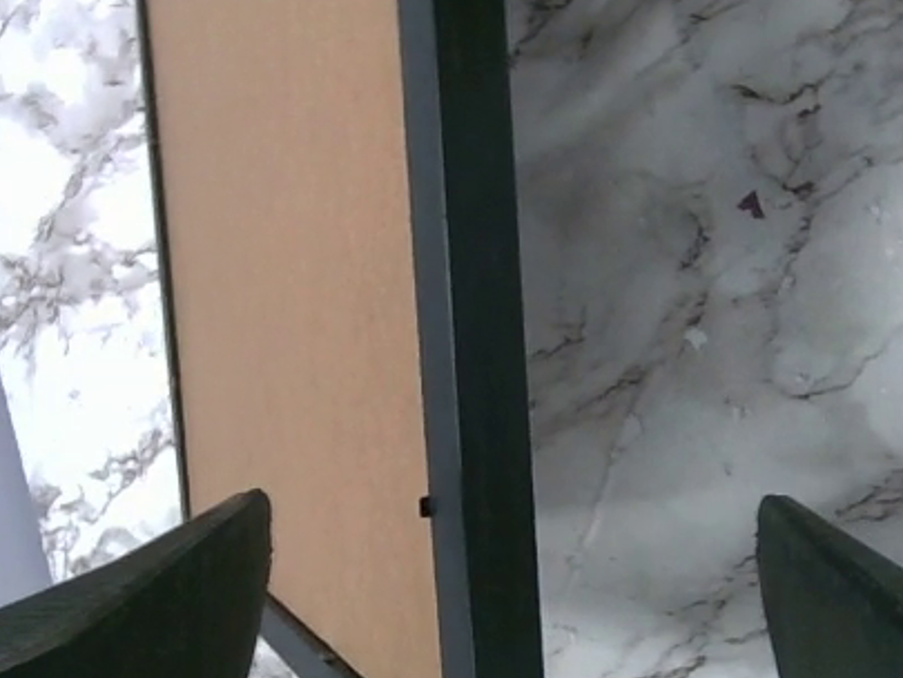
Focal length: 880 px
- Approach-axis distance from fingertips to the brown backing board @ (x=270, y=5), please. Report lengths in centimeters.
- The brown backing board @ (x=270, y=5): 13.9 centimeters.
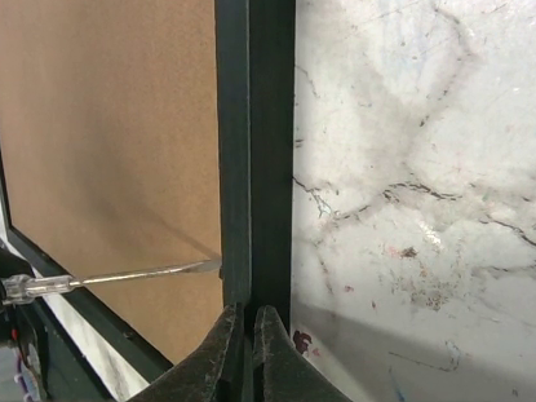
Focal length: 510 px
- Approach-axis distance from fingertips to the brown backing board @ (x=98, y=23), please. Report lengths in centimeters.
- The brown backing board @ (x=98, y=23): 11.9 centimeters.
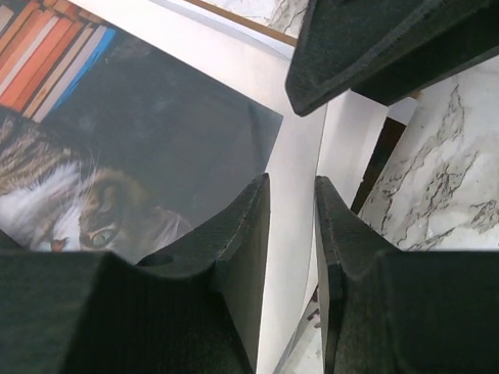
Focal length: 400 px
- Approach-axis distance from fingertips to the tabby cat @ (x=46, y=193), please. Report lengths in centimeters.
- The tabby cat @ (x=46, y=193): 5.2 centimeters.
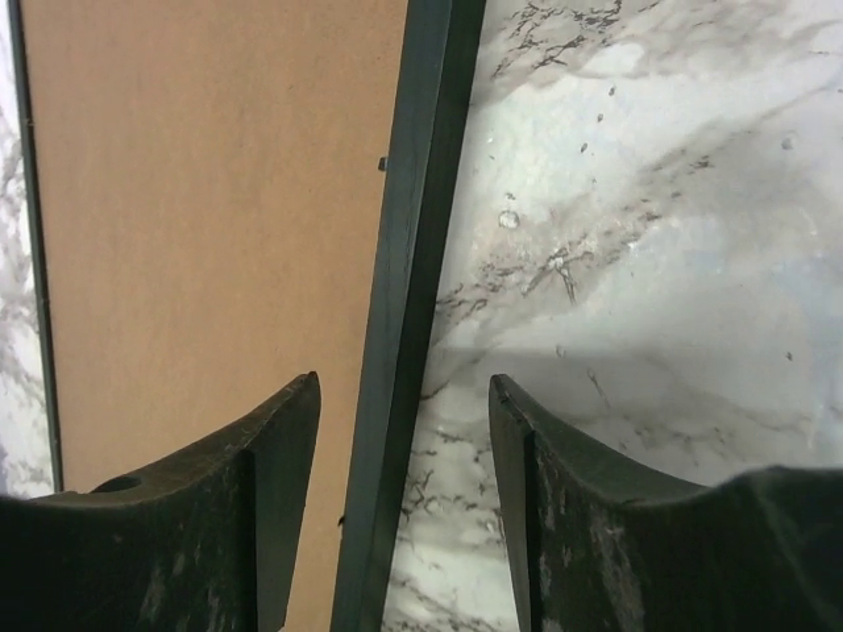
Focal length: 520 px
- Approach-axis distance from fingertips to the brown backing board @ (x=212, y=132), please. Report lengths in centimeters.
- The brown backing board @ (x=212, y=132): 12.3 centimeters.
